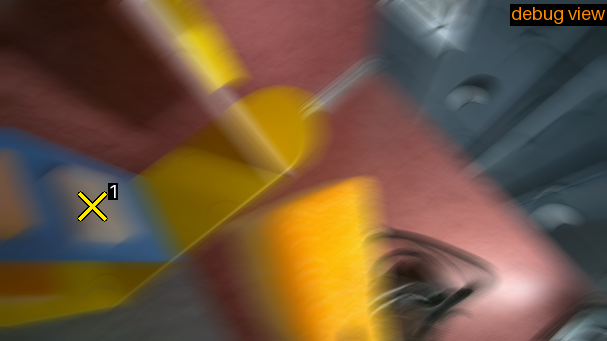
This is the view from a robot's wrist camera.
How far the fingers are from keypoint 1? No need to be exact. 16 inches
